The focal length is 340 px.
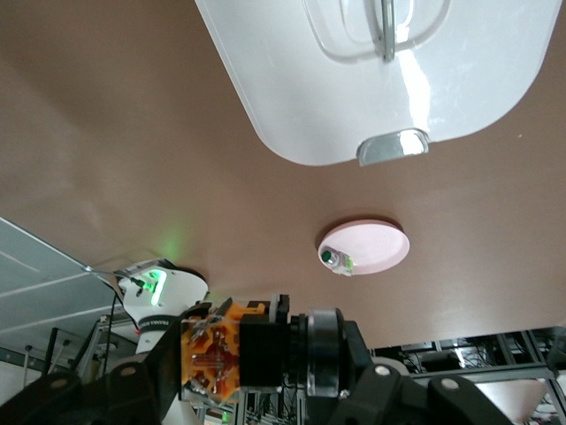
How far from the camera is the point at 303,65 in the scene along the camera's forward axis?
10.13 inches

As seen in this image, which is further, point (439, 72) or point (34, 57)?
point (34, 57)

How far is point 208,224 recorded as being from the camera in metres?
0.66

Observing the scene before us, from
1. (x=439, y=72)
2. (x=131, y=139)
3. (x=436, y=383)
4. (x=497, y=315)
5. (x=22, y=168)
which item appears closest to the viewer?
(x=436, y=383)

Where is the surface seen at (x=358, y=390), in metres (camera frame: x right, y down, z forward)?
(0.021, 0.051, 0.100)

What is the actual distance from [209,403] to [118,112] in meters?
0.44

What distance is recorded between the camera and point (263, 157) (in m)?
0.52

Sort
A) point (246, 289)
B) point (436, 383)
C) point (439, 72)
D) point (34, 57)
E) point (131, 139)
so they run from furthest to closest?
point (246, 289), point (131, 139), point (34, 57), point (439, 72), point (436, 383)

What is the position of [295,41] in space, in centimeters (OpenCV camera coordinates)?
(0.7, -12.5, 24.4)

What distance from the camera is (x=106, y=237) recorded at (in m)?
0.70

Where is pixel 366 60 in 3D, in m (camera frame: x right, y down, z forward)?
(0.060, -0.115, 0.253)

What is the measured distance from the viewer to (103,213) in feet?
2.09

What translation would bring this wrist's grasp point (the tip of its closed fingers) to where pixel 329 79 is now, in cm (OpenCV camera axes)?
(4.4, -16.8, 10.1)

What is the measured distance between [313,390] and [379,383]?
38 millimetres

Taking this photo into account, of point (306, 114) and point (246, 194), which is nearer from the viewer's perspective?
point (306, 114)

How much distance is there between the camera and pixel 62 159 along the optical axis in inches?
21.02

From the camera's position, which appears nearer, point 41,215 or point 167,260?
point 41,215

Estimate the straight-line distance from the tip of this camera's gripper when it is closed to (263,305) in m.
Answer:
0.03

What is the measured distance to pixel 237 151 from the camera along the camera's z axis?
0.52m

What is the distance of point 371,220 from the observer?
2.079 feet

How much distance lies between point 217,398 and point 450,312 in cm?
96.0

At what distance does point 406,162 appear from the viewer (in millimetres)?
527

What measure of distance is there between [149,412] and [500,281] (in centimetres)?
90.9

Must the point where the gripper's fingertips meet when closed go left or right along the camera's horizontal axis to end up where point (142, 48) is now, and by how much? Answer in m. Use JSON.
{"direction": "left", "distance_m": 0.158}

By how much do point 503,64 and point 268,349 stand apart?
10.53 inches

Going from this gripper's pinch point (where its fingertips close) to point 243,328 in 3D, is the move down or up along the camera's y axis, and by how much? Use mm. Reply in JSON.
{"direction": "up", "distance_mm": 19}

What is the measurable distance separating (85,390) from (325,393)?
0.278 ft
